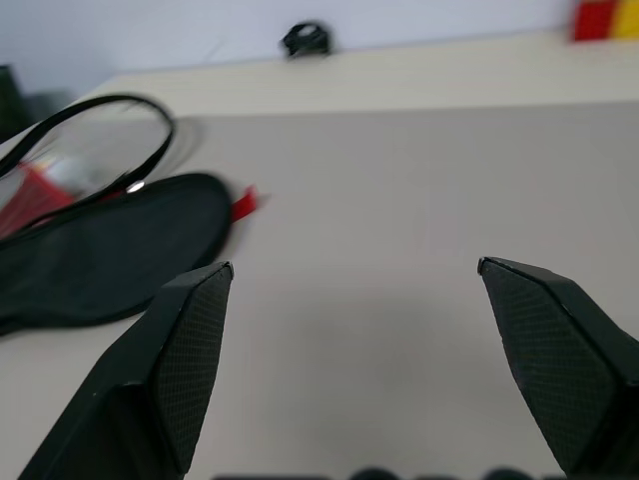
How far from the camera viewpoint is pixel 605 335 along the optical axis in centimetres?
6.5

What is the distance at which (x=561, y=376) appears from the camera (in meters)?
0.07

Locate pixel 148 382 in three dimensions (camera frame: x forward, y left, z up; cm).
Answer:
(5.8, 2.5, -2.1)

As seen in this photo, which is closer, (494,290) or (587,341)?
(587,341)

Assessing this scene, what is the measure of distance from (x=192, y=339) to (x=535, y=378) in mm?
68

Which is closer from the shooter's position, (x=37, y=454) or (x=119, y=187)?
(x=37, y=454)

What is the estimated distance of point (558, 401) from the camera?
7.2 cm

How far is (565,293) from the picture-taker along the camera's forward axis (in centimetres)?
7.4

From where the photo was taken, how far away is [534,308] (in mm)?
79

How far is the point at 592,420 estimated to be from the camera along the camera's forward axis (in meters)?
0.06

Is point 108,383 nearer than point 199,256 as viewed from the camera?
Yes

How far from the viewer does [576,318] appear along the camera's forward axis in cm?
6.8

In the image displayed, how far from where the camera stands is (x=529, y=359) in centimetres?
8.1

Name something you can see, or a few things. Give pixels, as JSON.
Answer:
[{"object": "case", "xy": [99, 251]}]

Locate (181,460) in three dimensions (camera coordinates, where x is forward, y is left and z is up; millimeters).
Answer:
(68, 23, -38)

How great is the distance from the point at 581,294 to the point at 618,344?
0.01 meters
